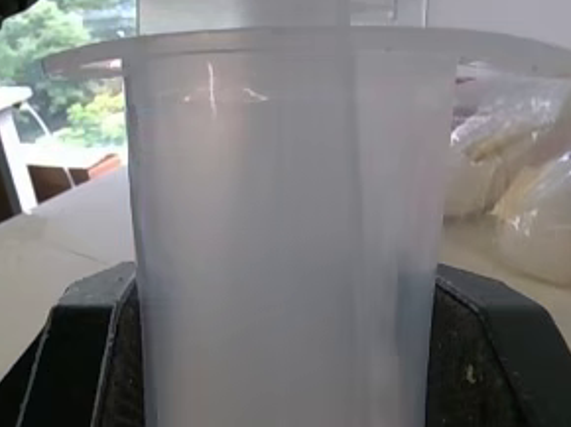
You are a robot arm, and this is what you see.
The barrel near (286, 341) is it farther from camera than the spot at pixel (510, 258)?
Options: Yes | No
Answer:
No
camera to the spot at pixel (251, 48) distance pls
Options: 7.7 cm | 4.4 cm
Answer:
7.7 cm
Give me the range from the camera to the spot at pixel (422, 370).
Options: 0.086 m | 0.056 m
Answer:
0.086 m
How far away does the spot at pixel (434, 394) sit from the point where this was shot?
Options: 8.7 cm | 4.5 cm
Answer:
8.7 cm
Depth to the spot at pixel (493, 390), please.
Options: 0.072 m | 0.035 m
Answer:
0.072 m
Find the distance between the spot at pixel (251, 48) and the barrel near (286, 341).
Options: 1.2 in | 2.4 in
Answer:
1.2 in
